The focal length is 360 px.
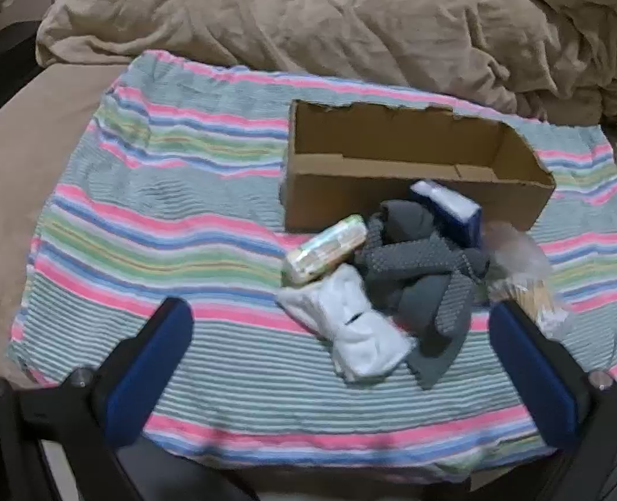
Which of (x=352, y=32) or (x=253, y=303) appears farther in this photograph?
(x=352, y=32)

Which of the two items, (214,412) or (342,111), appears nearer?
(214,412)

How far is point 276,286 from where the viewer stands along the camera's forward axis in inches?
10.92

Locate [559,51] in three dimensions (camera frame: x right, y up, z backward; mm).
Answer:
(419, 322, -417)

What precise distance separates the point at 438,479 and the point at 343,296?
0.18 m

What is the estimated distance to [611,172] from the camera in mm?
427

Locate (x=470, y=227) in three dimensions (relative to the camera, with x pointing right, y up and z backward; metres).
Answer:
(0.113, 0.014, -0.232)

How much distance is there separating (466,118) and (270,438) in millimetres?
368

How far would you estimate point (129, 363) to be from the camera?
0.272ft

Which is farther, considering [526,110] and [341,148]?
[526,110]

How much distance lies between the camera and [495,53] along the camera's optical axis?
1.454 feet

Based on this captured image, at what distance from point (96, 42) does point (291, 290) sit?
620 millimetres

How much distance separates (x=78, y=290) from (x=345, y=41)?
46.9cm

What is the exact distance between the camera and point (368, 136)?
0.37m

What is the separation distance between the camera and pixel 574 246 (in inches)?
13.01

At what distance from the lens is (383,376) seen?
243mm

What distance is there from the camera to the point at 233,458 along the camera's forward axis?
0.708ft

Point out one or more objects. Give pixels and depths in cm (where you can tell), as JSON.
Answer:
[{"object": "blue tissue pack", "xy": [448, 208], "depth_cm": 23.2}, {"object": "striped cloth", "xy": [154, 199], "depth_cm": 32.9}, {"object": "crumpled tan duvet", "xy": [340, 20], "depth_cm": 45.0}, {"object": "greenish pack", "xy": [326, 248], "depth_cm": 25.4}, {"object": "open cardboard box", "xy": [398, 175]}]
